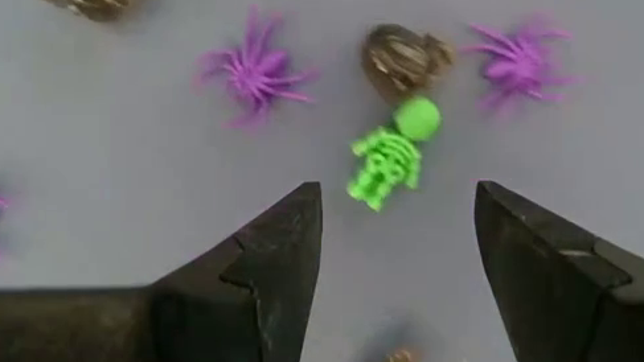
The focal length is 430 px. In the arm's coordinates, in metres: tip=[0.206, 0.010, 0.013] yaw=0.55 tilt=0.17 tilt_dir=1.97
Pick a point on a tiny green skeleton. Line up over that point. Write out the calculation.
Tiny green skeleton: pixel (388, 149)
Spot straight below the gripper: (396, 184)
Error right in the image ≈ -0.003 m
Error up in the image ≈ 0.011 m
Image right, in the arm's axes = (cos(yaw), sin(yaw)) = (cos(0.55), sin(0.55)) = (0.853, 0.523)
Image up, in the arm's axes = (-sin(yaw), cos(yaw)) = (-0.523, 0.853)
Move = error right × image right + error up × image up = -0.003 × (0.853, 0.523) + 0.011 × (-0.523, 0.853) = (-0.008, 0.008) m
Goal = tip + move = (0.206, 0.010) + (-0.008, 0.008) = (0.198, 0.018) m
Length of the move = √((-0.008)² + 0.008²) = 0.011 m
Lined up already (within 0.02 m)? 0.011 < 0.02, so yes
